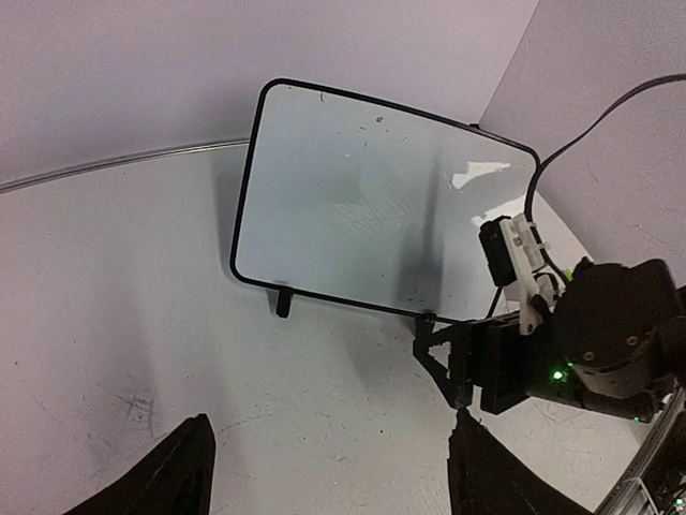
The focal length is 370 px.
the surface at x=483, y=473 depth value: 6.8 cm.
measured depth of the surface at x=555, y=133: 64.6 cm.
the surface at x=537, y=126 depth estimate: 68.2 cm.
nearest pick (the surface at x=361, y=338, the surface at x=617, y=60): The surface at x=361, y=338.
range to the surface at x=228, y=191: 48.8 cm.
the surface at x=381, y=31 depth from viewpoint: 53.7 cm.
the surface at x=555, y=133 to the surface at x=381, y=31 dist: 42.1 cm.
